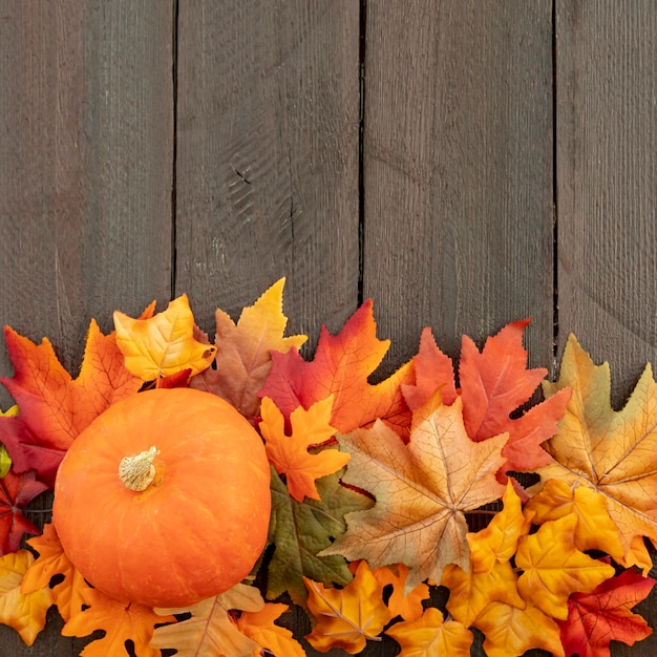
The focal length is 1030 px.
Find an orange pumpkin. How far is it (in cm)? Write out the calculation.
Pixel: (164, 497)
Edge pixels: (84, 575), (246, 420)
Apparent size = √((246 - 84)² + (575 - 420)²) = 224 px
Physical size ≈ 15.2 cm
Distance = focal length · physical size / apparent size = 1030 · 15.2 / 224 = 69.9 cm
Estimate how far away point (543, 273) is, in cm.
80.3
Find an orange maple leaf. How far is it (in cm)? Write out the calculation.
Pixel: (418, 491)
Edge pixels: (374, 567), (460, 401)
Apparent size = √((460 - 374)² + (567 - 401)²) = 187 px
Physical size ≈ 13.5 cm
Distance = focal length · physical size / apparent size = 1030 · 13.5 / 187 = 74.4 cm
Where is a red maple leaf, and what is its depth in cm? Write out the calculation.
Pixel: (342, 378)
Edge pixels: (270, 371), (411, 382)
Apparent size = √((411 - 270)² + (382 - 371)²) = 141 px
Physical size ≈ 10.6 cm
Distance = focal length · physical size / apparent size = 1030 · 10.6 / 141 = 77.4 cm
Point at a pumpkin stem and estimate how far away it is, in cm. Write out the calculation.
Pixel: (139, 469)
Edge pixels: (126, 486), (155, 447)
Apparent size = √((155 - 126)² + (486 - 447)²) = 49 px
Physical size ≈ 3.2 cm
Distance = focal length · physical size / apparent size = 1030 · 3.2 / 49 = 67.3 cm
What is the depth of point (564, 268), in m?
0.803
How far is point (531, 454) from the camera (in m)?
0.765
